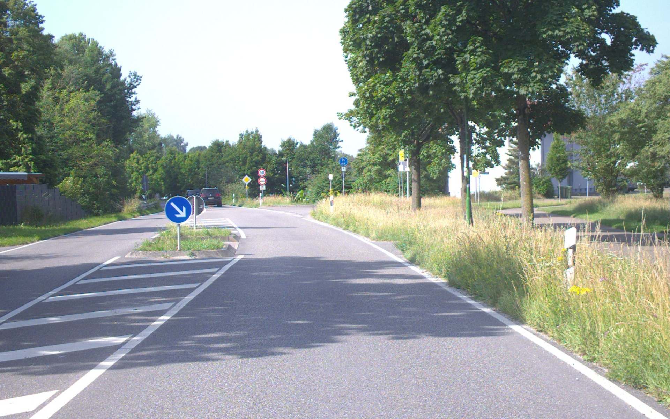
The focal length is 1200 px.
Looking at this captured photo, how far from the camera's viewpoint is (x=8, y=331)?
43.3 feet

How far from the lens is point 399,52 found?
93.0ft

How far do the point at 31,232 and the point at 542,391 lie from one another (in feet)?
109

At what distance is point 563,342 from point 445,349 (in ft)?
4.10

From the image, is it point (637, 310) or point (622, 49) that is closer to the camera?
point (637, 310)

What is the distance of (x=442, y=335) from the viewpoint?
1288cm

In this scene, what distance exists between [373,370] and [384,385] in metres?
0.71

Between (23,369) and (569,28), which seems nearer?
(23,369)

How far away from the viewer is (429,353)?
11373 millimetres

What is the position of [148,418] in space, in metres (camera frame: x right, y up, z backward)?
(-1.25, -1.43, -8.10)

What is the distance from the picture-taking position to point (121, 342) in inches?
475

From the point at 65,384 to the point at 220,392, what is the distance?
128 centimetres

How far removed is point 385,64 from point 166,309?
13.8 meters

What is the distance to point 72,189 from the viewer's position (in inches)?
2544

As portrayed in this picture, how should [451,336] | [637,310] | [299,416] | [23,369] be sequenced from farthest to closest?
[451,336] > [23,369] > [637,310] > [299,416]

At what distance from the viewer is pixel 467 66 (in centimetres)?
2536

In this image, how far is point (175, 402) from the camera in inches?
342

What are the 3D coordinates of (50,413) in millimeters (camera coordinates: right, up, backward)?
(-1969, -1438, -8336)

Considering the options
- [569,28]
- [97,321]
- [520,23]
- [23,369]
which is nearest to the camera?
[23,369]

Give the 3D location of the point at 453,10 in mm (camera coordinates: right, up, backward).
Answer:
(2534, 4057, -25148)

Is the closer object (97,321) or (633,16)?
(97,321)

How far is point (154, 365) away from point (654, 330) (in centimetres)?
432

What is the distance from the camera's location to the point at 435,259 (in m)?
23.2
